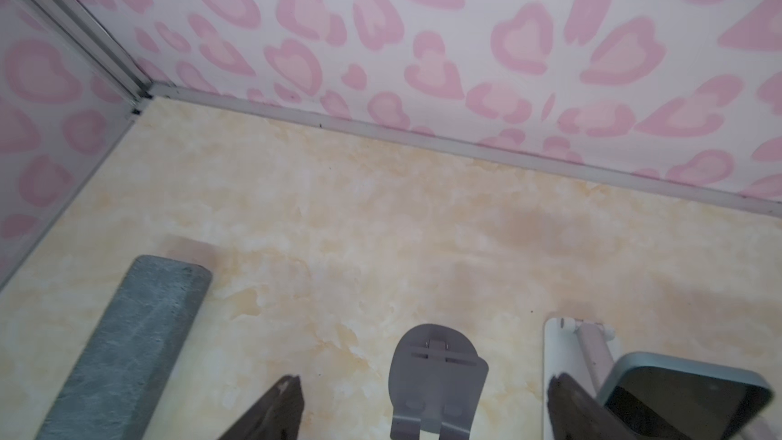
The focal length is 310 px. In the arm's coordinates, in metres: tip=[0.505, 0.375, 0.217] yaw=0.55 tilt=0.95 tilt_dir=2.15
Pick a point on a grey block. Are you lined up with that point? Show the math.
Grey block: at (94, 426)
Going straight down, the gripper lands at: (430, 393)
Gap right in the picture ≈ -0.271 m
Gap up in the picture ≈ -0.025 m
Picture right, in the arm's axes = (cos(yaw), sin(yaw)) = (cos(0.55), sin(0.55)) = (0.853, 0.523)
Picture up, in the arm's axes = (-sin(yaw), cos(yaw)) = (-0.523, 0.853)
Move = gap right × picture right + gap up × picture up = -0.271 × (0.853, 0.523) + (-0.025) × (-0.523, 0.853) = (-0.218, -0.163) m
Target = tip + move = (0.505, 0.375) + (-0.218, -0.163) = (0.287, 0.212) m
Length of the move = √((-0.218)² + (-0.163)²) = 0.272 m
Lined up (within 0.02 m)? 0.272 ≥ 0.02, so no
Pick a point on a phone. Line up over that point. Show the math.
Phone: at (684, 403)
Going straight down, the gripper lands at: (430, 393)
Gap right in the picture ≈ 0.134 m
Gap up in the picture ≈ -0.002 m
Picture right, in the arm's axes = (cos(yaw), sin(yaw)) = (cos(0.55), sin(0.55)) = (0.853, 0.523)
Picture up, in the arm's axes = (-sin(yaw), cos(yaw)) = (-0.523, 0.853)
Move = gap right × picture right + gap up × picture up = 0.134 × (0.853, 0.523) + (-0.002) × (-0.523, 0.853) = (0.115, 0.068) m
Target = tip + move = (0.505, 0.375) + (0.115, 0.068) = (0.620, 0.443) m
Length of the move = √(0.115² + 0.068²) = 0.134 m
Already lined up (within 0.02 m)? 0.134 ≥ 0.02, so no
